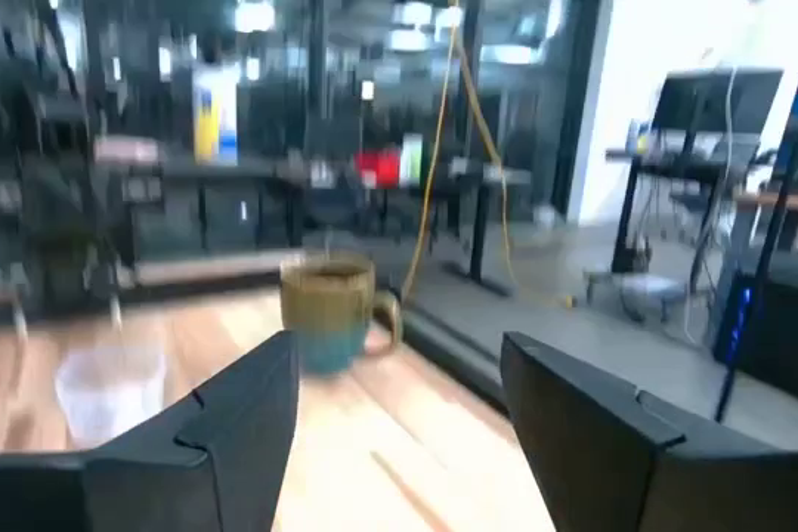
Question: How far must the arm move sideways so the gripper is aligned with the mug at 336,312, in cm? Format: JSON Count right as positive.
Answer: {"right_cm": -3.5}

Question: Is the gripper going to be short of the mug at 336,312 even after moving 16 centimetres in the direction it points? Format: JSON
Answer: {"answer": true}

